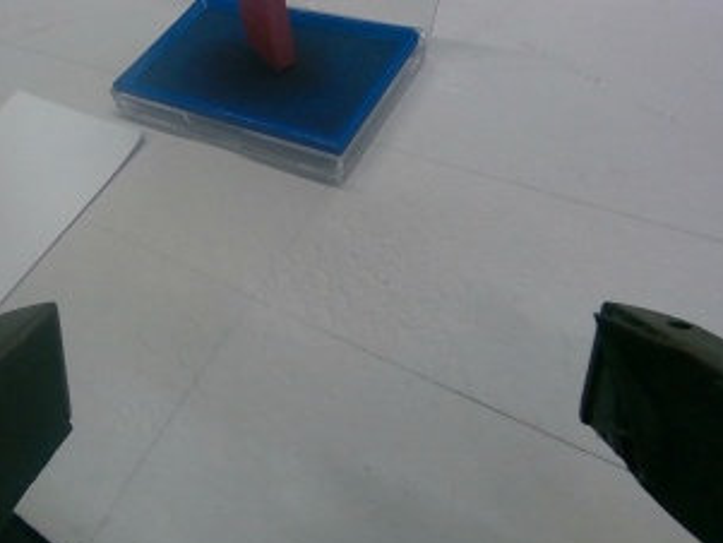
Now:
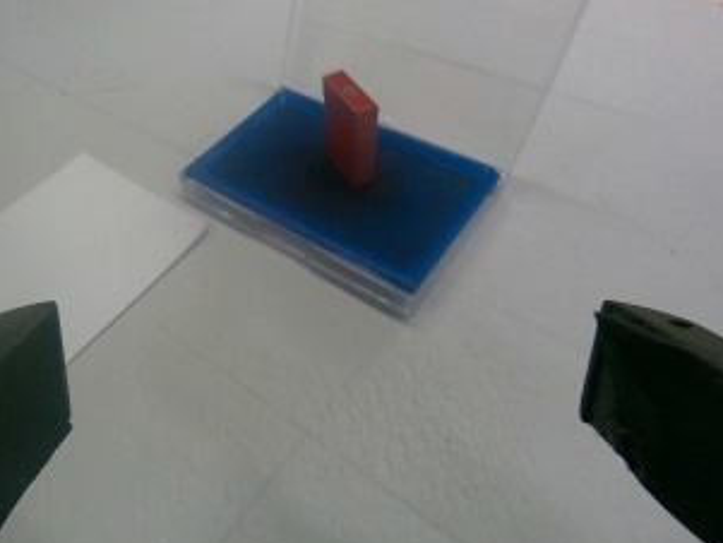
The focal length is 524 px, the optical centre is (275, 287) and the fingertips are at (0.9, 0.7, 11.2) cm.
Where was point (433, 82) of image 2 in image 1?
out of view
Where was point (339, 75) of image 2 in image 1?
out of view
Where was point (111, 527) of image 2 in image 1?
[78, 408]
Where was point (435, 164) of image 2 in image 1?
[355, 36]
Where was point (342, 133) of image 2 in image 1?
[257, 21]
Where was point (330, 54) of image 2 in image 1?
out of view
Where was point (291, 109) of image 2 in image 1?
[214, 11]
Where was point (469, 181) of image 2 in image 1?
[389, 45]
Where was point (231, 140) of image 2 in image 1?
[156, 51]
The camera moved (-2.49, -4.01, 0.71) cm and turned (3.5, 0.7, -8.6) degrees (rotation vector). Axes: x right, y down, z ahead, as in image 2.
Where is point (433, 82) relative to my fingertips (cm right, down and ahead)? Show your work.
In image 1: out of view, so can't triangulate
Depth: about 29.6 cm
Right of the camera = (x - centre x) * depth / focal length = (433 - 275) * 29.6 / 524 = 8.9 cm
Down from the camera = (y - centre y) * depth / focal length = (82 - 287) * 29.6 / 524 = -11.6 cm
From the fingertips = (right, down, depth) - fingertips = (8.9, -11.6, 29.6) - (0.9, 0.7, 11.2) = (8.0, -12.3, 18.4) cm
Between the fingers? no
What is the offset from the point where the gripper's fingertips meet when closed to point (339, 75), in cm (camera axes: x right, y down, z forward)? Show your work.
In image 1: out of view, so can't triangulate
Depth: about 23.2 cm
Right of the camera = (x - centre x) * depth / focal length = (339 - 275) * 23.2 / 524 = 2.8 cm
Down from the camera = (y - centre y) * depth / focal length = (75 - 287) * 23.2 / 524 = -9.4 cm
From the fingertips = (right, down, depth) - fingertips = (2.8, -9.4, 23.2) - (0.9, 0.7, 11.2) = (1.9, -10.1, 12.0) cm
Between the fingers? no
